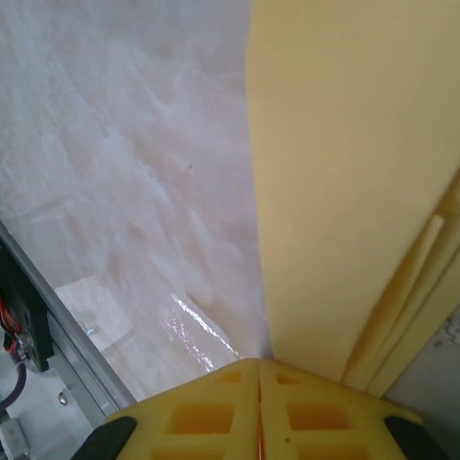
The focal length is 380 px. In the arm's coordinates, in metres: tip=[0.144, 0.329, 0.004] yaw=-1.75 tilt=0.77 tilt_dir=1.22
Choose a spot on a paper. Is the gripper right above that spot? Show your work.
Paper: pixel (357, 163)
Going straight down, the gripper lands at: (264, 376)
Offset right in the picture ≈ 0.023 m
Offset up in the picture ≈ 0.055 m
Picture right, in the arm's axes = (cos(yaw), sin(yaw)) = (cos(-1.75), sin(-1.75)) = (-0.178, -0.984)
Picture up, in the arm's axes = (-sin(yaw), cos(yaw)) = (0.984, -0.178)
Move = offset right × picture right + offset up × picture up = 0.023 × (-0.178, -0.984) + 0.055 × (0.984, -0.178) = (0.050, -0.032) m
Goal = tip + move = (0.144, 0.329) + (0.050, -0.032) = (0.194, 0.297) m
Length of the move = √(0.050² + (-0.032)²) = 0.059 m
Lined up (within 0.02 m)? 0.059 ≥ 0.02, so no
